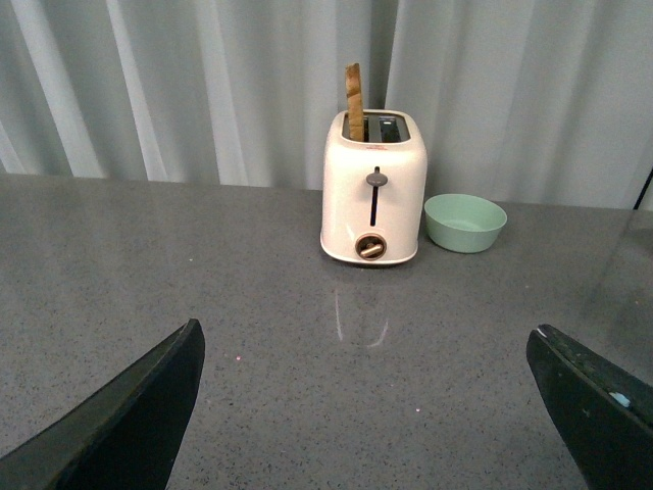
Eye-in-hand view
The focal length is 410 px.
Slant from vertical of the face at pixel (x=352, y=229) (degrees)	1
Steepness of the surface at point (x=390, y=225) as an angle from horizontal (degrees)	89
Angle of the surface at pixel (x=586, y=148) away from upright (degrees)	4
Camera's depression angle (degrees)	31
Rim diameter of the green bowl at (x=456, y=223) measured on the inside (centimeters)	12.4
